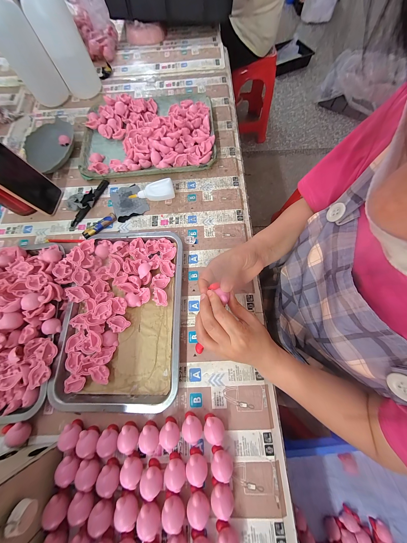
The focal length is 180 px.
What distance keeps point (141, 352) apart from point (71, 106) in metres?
0.719

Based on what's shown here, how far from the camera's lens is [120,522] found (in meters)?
0.223

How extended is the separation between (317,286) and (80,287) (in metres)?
0.402

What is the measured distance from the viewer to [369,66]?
127.6 centimetres

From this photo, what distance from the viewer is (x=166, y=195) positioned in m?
0.404

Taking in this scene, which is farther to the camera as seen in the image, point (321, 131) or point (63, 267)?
point (321, 131)

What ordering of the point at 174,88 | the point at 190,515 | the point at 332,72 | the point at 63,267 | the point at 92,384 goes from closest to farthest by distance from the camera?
the point at 190,515 < the point at 92,384 < the point at 63,267 < the point at 174,88 < the point at 332,72

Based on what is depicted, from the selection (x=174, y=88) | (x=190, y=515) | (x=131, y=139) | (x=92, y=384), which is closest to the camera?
(x=190, y=515)

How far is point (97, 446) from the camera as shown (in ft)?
0.834

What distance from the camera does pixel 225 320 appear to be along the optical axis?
0.219 m

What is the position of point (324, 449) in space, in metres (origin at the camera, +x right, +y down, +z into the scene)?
(0.278, 0.408, 0.410)

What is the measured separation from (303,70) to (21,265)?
8.003ft

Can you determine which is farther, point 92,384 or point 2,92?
point 2,92

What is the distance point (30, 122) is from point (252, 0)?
107.8cm

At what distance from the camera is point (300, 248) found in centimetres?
28.9

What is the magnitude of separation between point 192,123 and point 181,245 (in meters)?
0.320

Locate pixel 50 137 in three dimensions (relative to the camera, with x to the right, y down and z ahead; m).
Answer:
(-0.404, -0.355, 0.472)

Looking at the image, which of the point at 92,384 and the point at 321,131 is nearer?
the point at 92,384

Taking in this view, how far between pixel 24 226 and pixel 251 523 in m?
0.675

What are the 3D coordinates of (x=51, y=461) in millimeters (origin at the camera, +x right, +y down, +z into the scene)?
(-213, 265, 250)

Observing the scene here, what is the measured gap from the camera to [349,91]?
1308 mm

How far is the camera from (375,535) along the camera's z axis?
1.355 feet

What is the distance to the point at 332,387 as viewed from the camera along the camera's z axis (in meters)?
0.248
